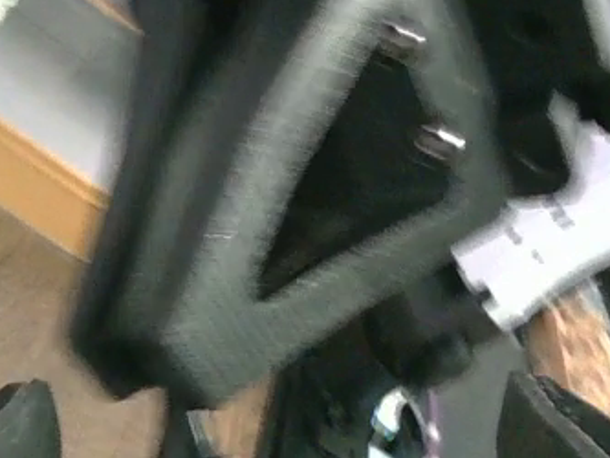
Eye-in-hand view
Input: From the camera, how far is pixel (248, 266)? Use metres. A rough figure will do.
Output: Roughly 0.10 m.
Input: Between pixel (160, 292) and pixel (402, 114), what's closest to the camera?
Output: Pixel (160, 292).
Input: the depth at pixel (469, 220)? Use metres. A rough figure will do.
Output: Roughly 0.13 m.
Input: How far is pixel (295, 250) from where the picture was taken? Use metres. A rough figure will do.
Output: Roughly 0.11 m.
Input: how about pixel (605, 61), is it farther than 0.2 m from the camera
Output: No.
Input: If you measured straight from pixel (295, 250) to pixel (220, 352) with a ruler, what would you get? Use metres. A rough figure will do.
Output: Roughly 0.02 m.
